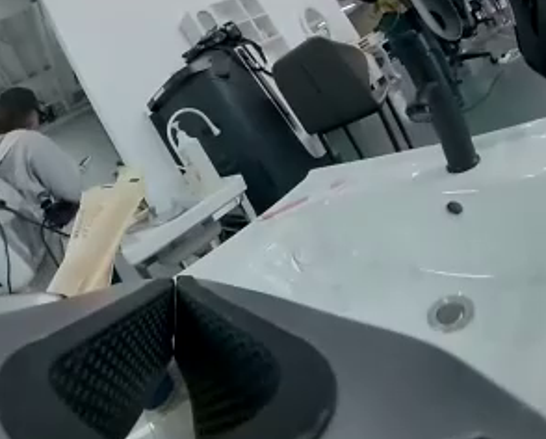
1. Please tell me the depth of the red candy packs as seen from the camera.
I can't find the red candy packs in this picture.
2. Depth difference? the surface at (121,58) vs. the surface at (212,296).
1.31 metres, approximately.
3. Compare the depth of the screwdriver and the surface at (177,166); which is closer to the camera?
I don't see a screwdriver.
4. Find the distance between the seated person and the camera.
0.69 metres.
